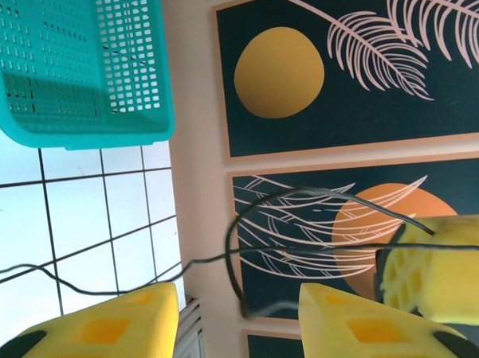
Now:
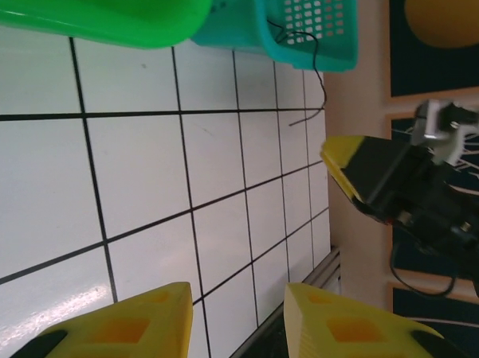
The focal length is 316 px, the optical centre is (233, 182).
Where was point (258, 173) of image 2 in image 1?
[77, 240]
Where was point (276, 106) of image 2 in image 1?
[102, 171]
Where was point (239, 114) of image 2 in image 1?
[45, 185]
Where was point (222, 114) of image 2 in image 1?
[17, 187]
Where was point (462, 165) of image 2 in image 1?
[288, 217]
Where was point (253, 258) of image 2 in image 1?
hidden
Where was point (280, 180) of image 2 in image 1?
[110, 243]
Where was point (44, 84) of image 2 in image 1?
out of view
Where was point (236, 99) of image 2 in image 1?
[40, 170]
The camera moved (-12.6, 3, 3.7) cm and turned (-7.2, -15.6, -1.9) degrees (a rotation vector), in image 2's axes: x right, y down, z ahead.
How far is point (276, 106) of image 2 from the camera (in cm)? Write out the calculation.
Match in image 1: (102, 171)
Lens distortion: small
Corrected for the turn = (102, 171) rotated by (7.2, 15.6, 1.9) degrees = (195, 130)
Disparity in x = 195 - 276 = -81 px
Pixels from centre = 195 - 233 = -38 px
Depth = (focal length * move right - pixels from centre * move ahead) / disparity = (316 * (-12.6) - (-38) * 3.7) / (-81) = (-3981.6 - (-140.6)) / (-81) = -3841 / (-81) = 47.4 cm
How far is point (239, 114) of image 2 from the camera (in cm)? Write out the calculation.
Match in image 1: (45, 185)
Lens distortion: small
Corrected for the turn = (45, 185) rotated by (7.2, 15.6, 1.9) degrees = (147, 142)
Disparity in x = 147 - 239 = -92 px
Pixels from centre = 147 - 233 = -86 px
Depth = (focal length * move right - pixels from centre * move ahead) / disparity = (316 * (-12.6) - (-86) * 3.7) / (-92) = (-3981.6 - (-318.2)) / (-92) = -3663.4 / (-92) = 39.8 cm
